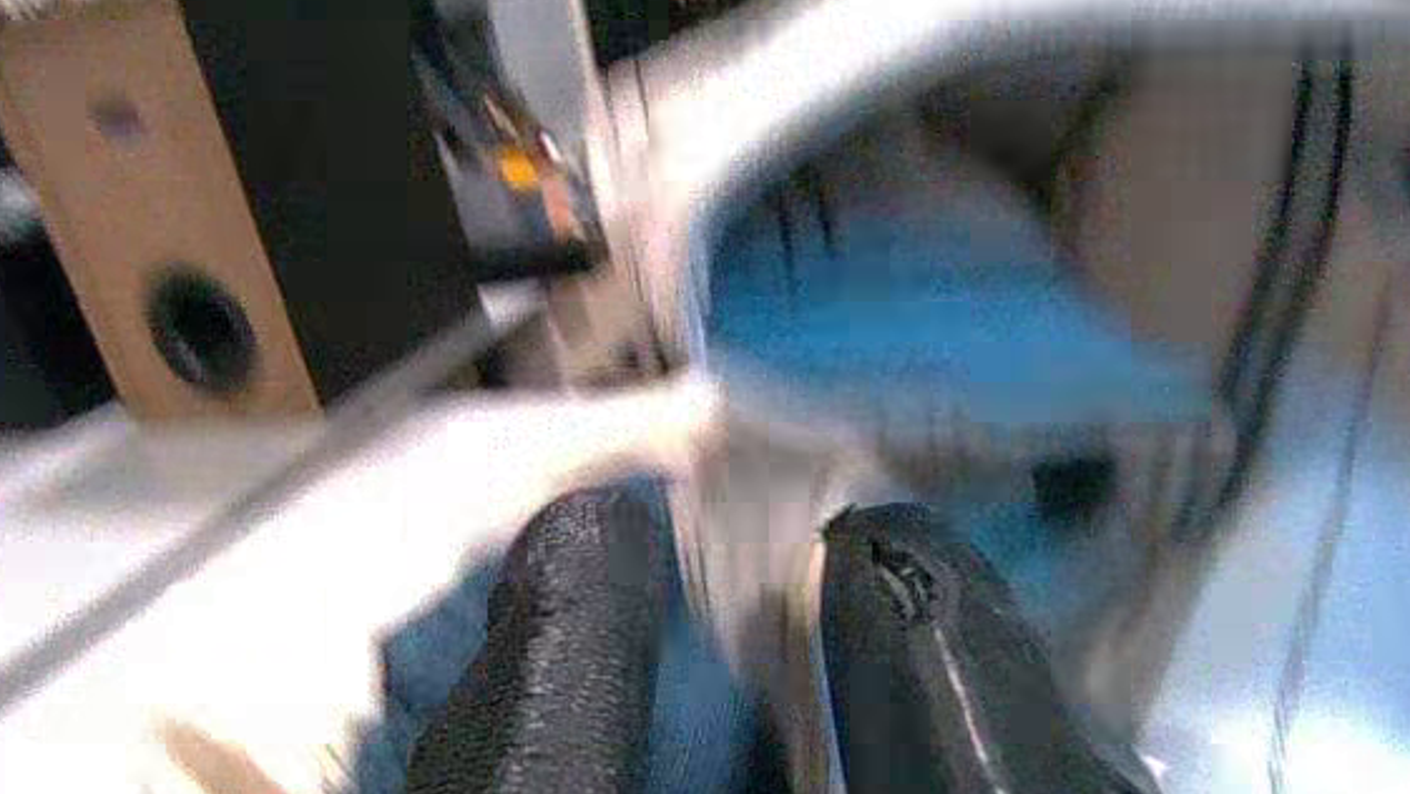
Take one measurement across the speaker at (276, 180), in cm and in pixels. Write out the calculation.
Actual span ≈ 32.5 cm
Edges: (54, 236), (432, 142)
Span in pixels = √((432 − 54)² + (236 − 142)²) = 390 px
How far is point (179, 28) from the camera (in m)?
0.720
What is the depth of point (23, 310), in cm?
86.8
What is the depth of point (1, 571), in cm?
67.5
